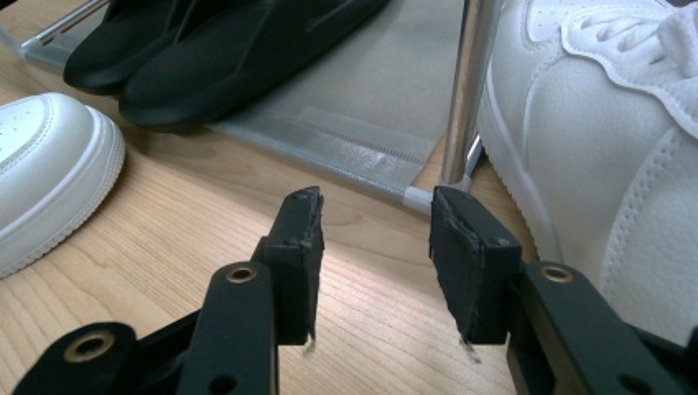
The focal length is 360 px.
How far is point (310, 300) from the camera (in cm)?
7.6
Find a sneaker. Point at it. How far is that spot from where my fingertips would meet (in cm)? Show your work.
Where the fingertips would meet: at (376, 218), depth: about 11.2 cm
Sneaker: at (61, 142), depth: about 21.6 cm
Forward = object depth - fingertip depth = 21.6 - 11.2 = 10.4 cm
Right of the fingertips: about -18.3 cm
Down from the fingertips: about -4.0 cm
Distance = sqrt(forward^2 + right^2 + down^2) = sqrt(10.4^2 + (-18.3)^2 + (-4.0)^2) = 21.4 cm
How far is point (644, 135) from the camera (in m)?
0.09
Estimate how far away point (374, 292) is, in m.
0.17
